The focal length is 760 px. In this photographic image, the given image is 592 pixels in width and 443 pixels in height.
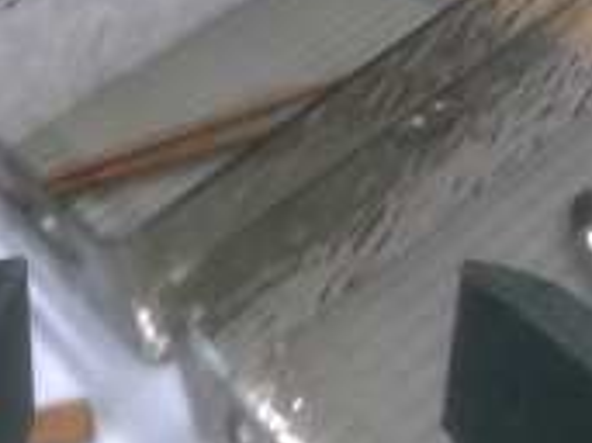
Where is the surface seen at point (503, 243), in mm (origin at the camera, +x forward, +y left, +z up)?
(312, -79, -9)

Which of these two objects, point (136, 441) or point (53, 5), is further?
point (53, 5)

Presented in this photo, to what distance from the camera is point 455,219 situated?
0.321 m

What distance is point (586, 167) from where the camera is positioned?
1.109ft

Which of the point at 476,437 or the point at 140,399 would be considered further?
the point at 140,399

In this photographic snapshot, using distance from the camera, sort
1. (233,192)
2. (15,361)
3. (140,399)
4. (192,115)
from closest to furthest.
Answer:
1. (15,361)
2. (233,192)
3. (140,399)
4. (192,115)

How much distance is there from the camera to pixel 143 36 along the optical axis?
38.5 centimetres

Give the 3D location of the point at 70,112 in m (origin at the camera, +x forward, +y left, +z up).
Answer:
(0.371, 0.114, 0.055)

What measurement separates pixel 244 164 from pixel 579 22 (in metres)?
0.148

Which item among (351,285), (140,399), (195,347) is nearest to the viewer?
(195,347)

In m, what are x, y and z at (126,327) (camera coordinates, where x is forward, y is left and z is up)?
(0.271, 0.063, -0.039)

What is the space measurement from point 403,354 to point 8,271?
21.1cm

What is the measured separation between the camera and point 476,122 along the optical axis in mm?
294

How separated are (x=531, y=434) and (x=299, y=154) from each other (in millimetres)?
182

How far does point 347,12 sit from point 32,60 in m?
0.171

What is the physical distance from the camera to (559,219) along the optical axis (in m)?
0.320

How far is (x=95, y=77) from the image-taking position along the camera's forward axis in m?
0.374

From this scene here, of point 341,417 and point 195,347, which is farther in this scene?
point 341,417

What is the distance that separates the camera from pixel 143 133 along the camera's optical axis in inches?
14.14

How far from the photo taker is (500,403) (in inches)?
3.66

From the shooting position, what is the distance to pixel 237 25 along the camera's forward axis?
1.350 feet

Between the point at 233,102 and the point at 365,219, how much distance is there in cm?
12.6

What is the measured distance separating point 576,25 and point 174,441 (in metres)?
0.215
